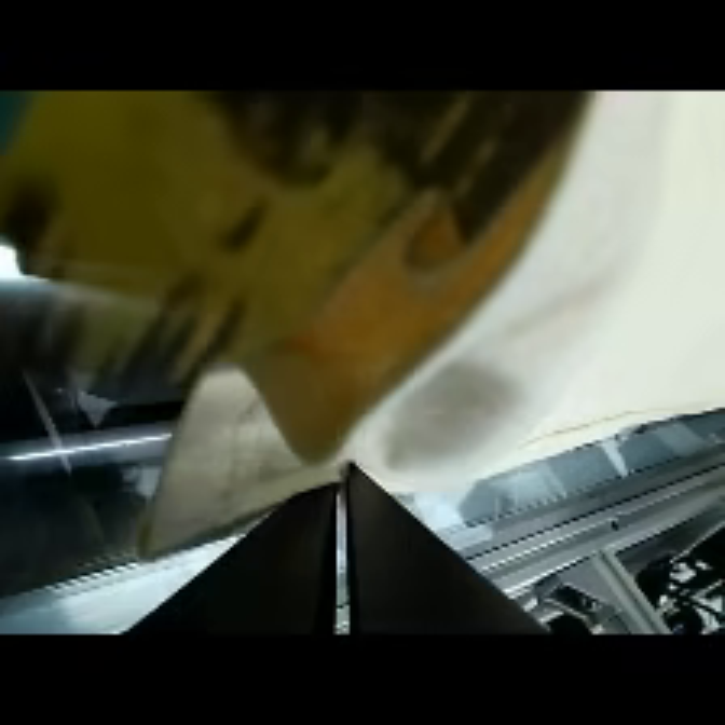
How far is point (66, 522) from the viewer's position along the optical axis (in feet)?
0.497

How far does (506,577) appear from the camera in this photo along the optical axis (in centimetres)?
37.3

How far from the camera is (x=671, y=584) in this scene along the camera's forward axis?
661 mm

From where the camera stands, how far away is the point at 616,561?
423 mm

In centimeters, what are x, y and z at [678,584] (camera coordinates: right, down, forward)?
(28.9, 17.8, 66.1)

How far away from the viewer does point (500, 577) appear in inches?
14.61

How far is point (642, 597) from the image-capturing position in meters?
0.411

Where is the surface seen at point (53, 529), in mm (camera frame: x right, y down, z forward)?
(-55, 30, 151)

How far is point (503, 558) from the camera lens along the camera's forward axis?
371mm

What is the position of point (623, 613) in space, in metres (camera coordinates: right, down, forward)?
(0.146, 0.123, 0.399)

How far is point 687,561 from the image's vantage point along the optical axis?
2.202ft

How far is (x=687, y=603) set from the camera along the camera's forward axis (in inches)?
25.79
